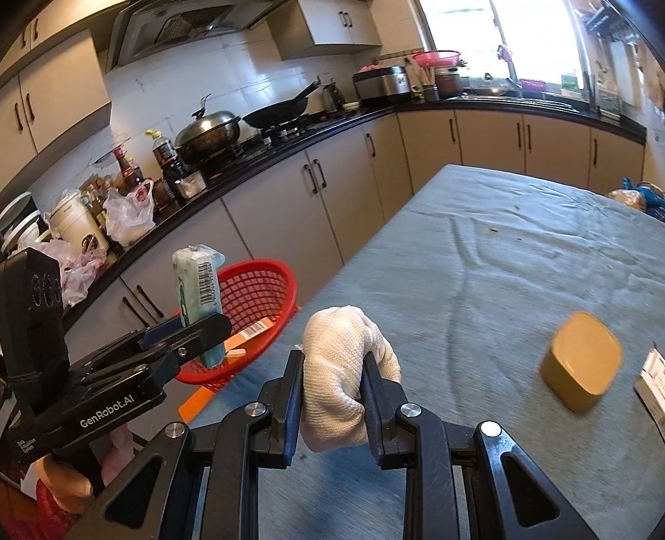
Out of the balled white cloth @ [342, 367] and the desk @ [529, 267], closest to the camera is the balled white cloth.
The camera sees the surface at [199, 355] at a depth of 14 cm.
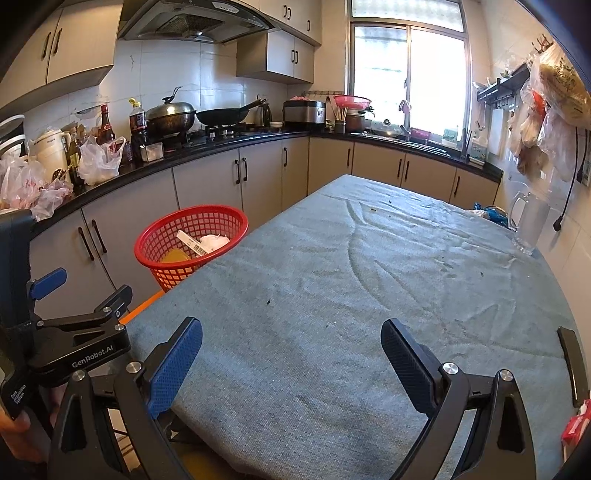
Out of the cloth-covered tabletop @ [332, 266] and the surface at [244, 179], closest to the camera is the cloth-covered tabletop @ [332, 266].
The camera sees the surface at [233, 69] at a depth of 125 cm.
